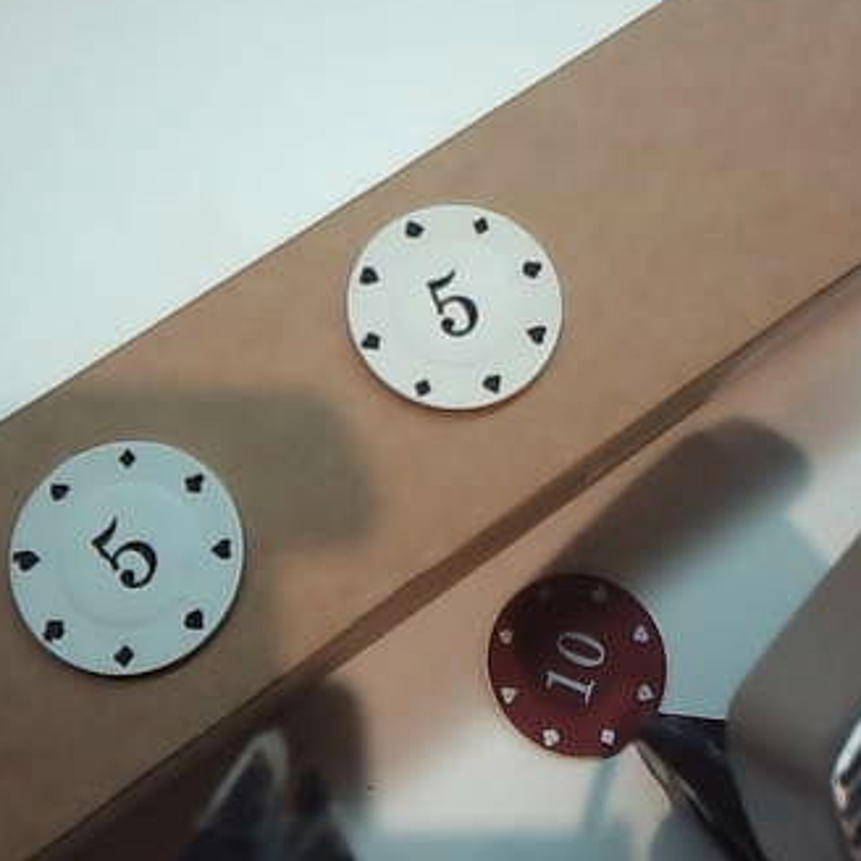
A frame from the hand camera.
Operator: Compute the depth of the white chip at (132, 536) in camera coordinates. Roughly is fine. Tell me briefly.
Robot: Around 199mm.
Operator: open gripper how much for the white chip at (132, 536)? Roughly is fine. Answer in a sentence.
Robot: It's about 38mm across.
